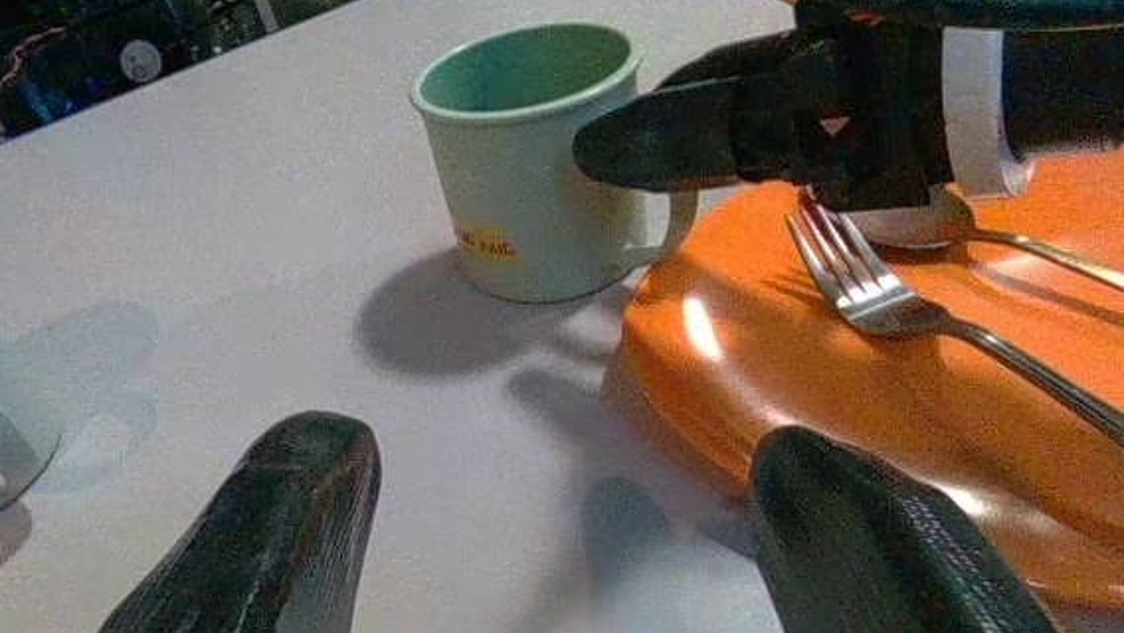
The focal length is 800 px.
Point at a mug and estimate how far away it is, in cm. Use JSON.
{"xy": [545, 234], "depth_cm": 28.1}
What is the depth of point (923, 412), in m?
0.219
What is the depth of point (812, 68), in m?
0.181
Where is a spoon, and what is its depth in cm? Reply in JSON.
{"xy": [911, 228], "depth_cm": 26.5}
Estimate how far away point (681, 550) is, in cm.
20.8
